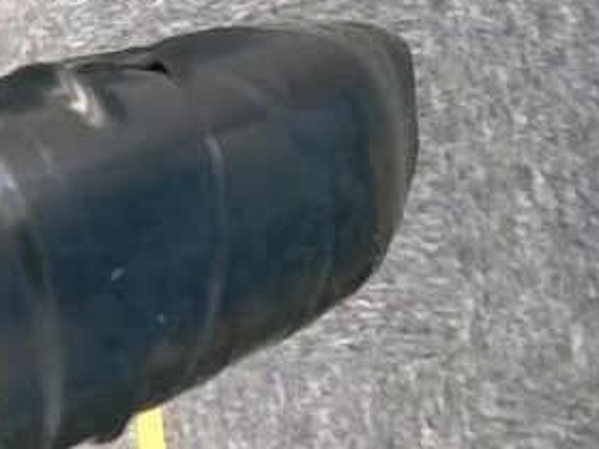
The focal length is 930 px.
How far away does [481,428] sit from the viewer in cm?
36.0

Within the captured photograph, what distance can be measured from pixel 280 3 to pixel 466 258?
129 millimetres

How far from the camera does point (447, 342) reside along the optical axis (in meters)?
0.36

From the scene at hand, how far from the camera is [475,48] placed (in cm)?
33.7

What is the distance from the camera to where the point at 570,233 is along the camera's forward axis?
328 millimetres

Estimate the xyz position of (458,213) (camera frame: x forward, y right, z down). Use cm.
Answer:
(35.1, 5.7, -0.5)

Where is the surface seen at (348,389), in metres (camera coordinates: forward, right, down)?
(0.394, 0.019, 0.067)

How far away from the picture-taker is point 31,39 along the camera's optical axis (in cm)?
48.3

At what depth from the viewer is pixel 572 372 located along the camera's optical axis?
33.6cm

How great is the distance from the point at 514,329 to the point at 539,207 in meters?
0.04

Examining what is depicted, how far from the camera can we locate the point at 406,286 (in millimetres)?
369

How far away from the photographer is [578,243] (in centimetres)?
32.8

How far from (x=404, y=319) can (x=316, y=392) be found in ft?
0.19

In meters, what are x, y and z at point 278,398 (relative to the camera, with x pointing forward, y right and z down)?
(0.416, -0.011, 0.075)

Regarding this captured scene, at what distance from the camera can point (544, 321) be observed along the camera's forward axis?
0.34 m
